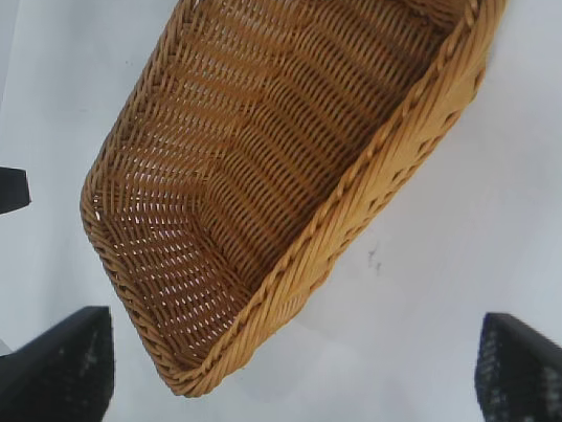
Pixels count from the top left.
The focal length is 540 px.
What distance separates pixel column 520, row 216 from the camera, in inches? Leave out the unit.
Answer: 11.1
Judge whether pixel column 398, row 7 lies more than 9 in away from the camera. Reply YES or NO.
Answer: YES
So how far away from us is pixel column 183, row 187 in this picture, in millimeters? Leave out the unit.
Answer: 429
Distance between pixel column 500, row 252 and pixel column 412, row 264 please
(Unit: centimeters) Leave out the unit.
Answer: 5.2
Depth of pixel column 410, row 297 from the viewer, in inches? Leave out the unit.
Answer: 12.6
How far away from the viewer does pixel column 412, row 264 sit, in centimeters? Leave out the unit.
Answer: 32.0
